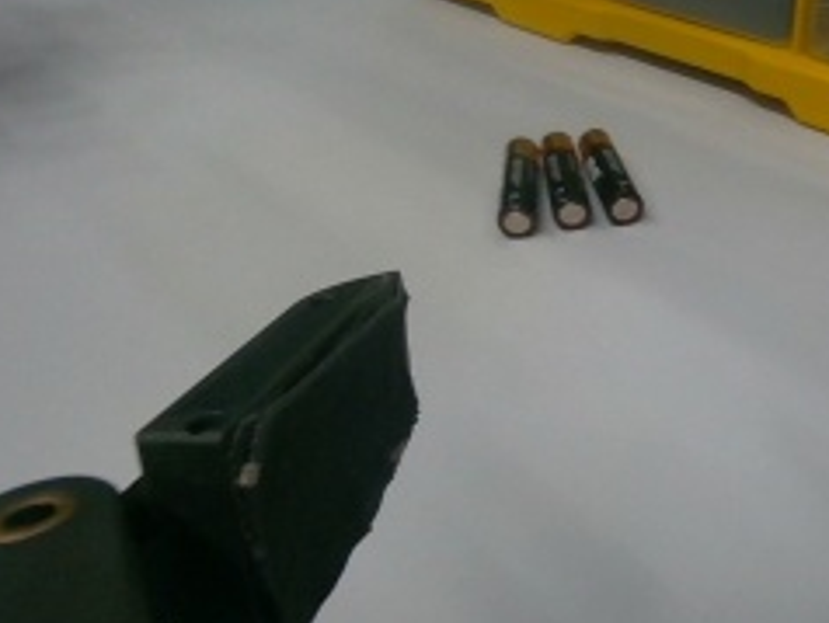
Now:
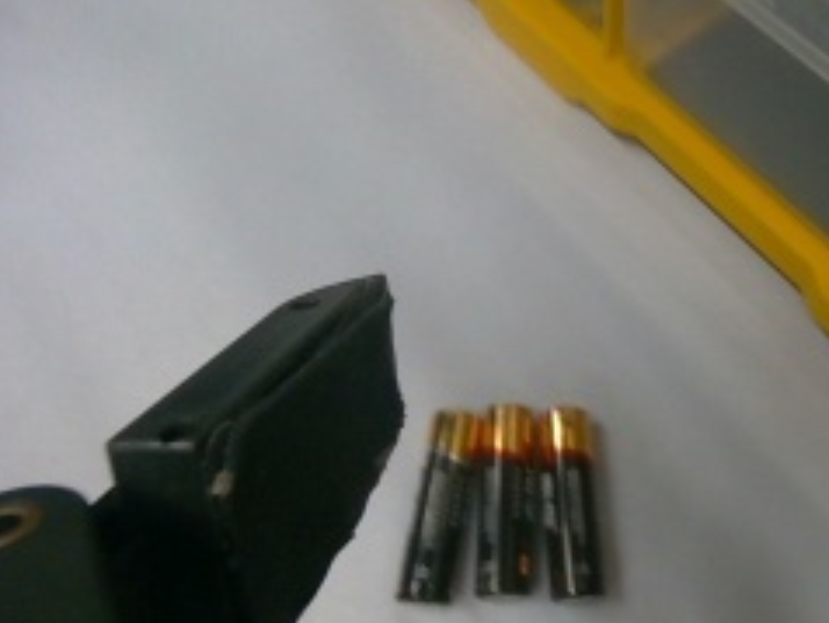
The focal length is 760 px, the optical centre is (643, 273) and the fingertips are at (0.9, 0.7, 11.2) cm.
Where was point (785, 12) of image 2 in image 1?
out of view
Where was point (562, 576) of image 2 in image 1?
[613, 209]
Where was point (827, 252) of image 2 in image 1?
[757, 45]
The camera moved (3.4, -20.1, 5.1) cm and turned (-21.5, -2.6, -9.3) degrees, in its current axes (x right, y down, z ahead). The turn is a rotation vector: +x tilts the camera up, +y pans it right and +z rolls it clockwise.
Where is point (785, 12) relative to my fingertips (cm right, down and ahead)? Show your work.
Match in image 1: out of view, so can't triangulate
Depth by eye ≈ 16.6 cm
Right of the camera = (x − centre x) × depth ÷ focal length = (785 − 643) × 16.6 ÷ 760 = 3.1 cm
Down from the camera = (y − centre y) × depth ÷ focal length = (12 − 273) × 16.6 ÷ 760 = -5.7 cm
Offset = (right, down, depth) − fingertips = (3.1, -5.7, 16.6) − (0.9, 0.7, 11.2) = (2.2, -6.4, 5.4) cm
Between the fingers? no
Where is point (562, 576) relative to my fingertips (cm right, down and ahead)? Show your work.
Match in image 1: (613, 209)
Lens distortion: small
Without the rotation = (613, 209) rotated by (21.5, 2.6, 9.3) degrees = (683, -103)
Parallax in y = -103 − 576 = -679 px
Pixels from centre = -103 − 273 = -376 px
Depth = (focal length × move down − pixels from centre × move ahead) ÷ parallax = (760 × (-20.1) − (-376) × 5.1) ÷ (-679) = (-15276 − (-1917.6)) ÷ (-679) = -13358.4 ÷ (-679) = 19.7 cm
Right of the camera = (x − centre x) × depth ÷ focal length = (562 − 643) × 19.7 ÷ 760 = -2.1 cm
Down from the camera = (y − centre y) × depth ÷ focal length = (576 − 273) × 19.7 ÷ 760 = 7.9 cm
Offset = (right, down, depth) − fingertips = (-2.1, 7.9, 19.7) − (0.9, 0.7, 11.2) = (-3.0, 7.2, 8.5) cm
Between the fingers? no
